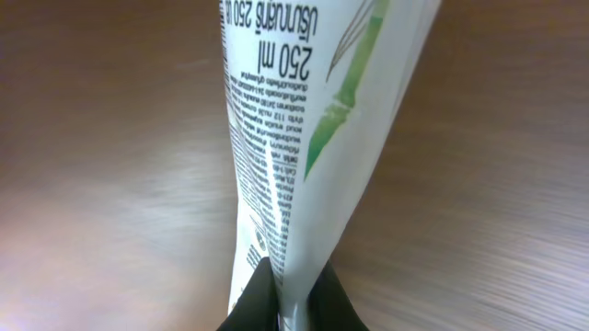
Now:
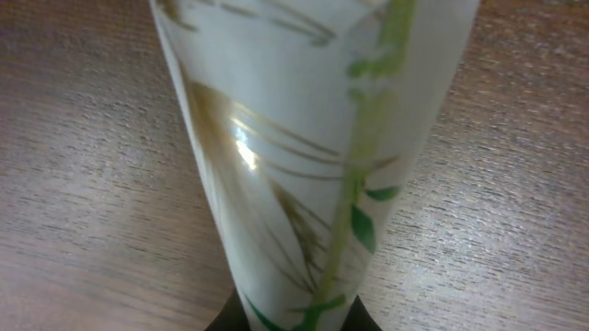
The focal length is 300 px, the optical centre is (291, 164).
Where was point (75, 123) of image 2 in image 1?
[525, 157]
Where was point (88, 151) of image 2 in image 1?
[520, 191]
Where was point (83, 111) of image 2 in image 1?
[550, 144]
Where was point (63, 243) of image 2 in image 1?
[393, 287]
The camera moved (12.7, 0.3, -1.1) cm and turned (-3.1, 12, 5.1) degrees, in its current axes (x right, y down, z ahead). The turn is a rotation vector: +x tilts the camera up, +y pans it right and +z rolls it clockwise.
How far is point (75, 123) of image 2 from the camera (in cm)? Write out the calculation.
Match in image 1: (525, 157)
Lens distortion: small
Corrected for the turn = (525, 157) rotated by (3.1, -12, -5.1) degrees = (436, 127)
Parallax in x = 436 − 75 = 361 px
Pixels from centre = 436 − 291 = 145 px
Depth = (focal length × move right − pixels from centre × move ahead) ÷ parallax = (300 × 12.7 − 145 × (-1.1)) ÷ 361 = (3810 − (-159.5)) ÷ 361 = 3969.5 ÷ 361 = 11.0 cm
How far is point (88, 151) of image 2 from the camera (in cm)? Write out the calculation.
Match in image 1: (520, 191)
Lens distortion: small
Corrected for the turn = (520, 191) rotated by (3.1, -12, -5.1) degrees = (434, 157)
Parallax in x = 434 − 88 = 346 px
Pixels from centre = 434 − 291 = 143 px
Depth = (focal length × move right − pixels from centre × move ahead) ÷ parallax = (300 × 12.7 − 143 × (-1.1)) ÷ 346 = (3810 − (-157.3)) ÷ 346 = 3967.3 ÷ 346 = 11.5 cm
